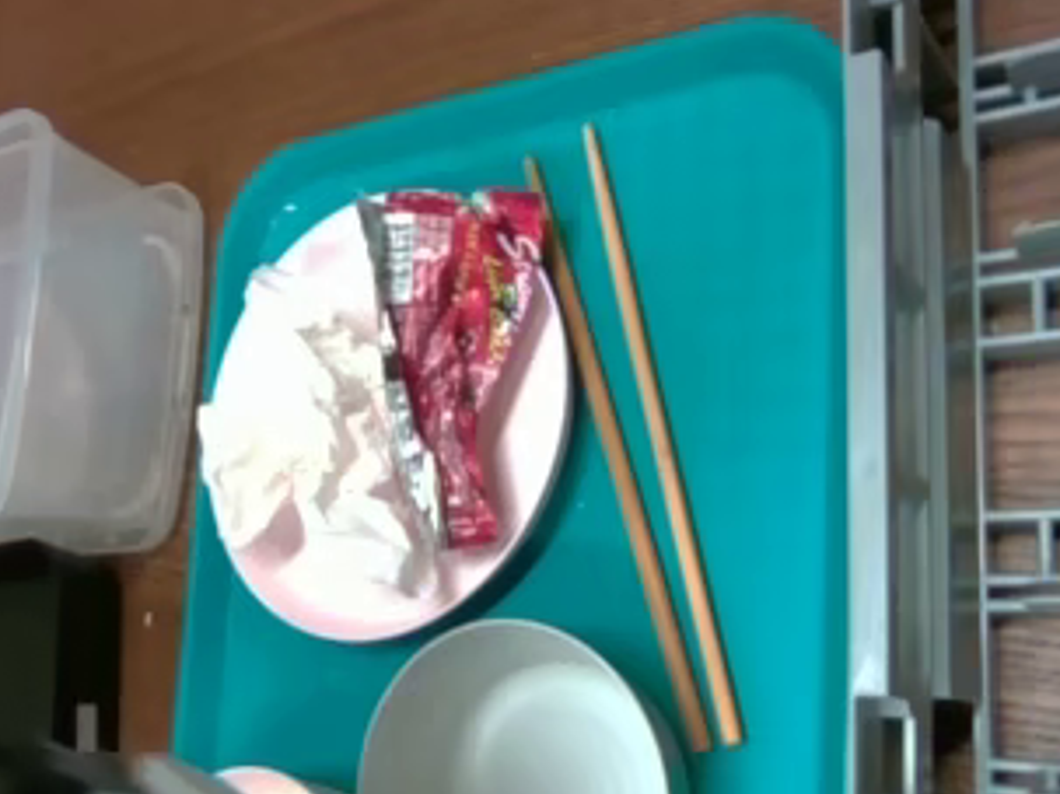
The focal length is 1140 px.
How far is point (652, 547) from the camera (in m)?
0.40
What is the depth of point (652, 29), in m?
0.44
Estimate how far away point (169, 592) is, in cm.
54.8
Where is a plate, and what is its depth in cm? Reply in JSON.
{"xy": [341, 610], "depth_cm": 46.4}
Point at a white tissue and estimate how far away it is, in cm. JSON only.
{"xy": [292, 435], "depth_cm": 48.5}
